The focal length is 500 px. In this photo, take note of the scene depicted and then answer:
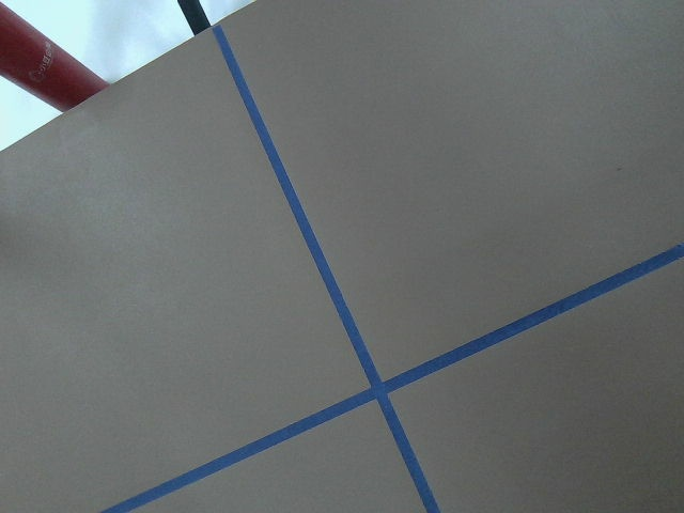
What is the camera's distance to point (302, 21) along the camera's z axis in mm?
488

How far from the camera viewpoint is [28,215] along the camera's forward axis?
51.9 cm

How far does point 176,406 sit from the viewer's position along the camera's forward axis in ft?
1.492

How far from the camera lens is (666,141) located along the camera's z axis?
1.327 ft

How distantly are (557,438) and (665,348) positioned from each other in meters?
0.108

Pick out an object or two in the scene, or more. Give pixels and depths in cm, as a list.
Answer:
- red cylinder (47, 70): 54.2 cm

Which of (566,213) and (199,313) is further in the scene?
(199,313)

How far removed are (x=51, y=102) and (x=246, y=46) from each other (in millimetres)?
254

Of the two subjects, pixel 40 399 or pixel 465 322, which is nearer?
pixel 465 322

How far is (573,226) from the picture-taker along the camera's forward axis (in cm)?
40.9

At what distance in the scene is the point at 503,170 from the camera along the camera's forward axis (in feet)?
1.403

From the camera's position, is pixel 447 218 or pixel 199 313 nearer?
pixel 447 218

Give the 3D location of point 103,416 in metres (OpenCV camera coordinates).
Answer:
(-0.226, 0.148, 0.468)

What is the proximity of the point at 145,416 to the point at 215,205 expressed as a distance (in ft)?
0.677

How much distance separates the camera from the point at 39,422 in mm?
480

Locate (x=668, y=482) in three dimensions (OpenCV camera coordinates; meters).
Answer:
(0.244, 0.167, 0.369)

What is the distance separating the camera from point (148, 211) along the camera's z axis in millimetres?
491

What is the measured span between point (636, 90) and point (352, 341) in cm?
32.0
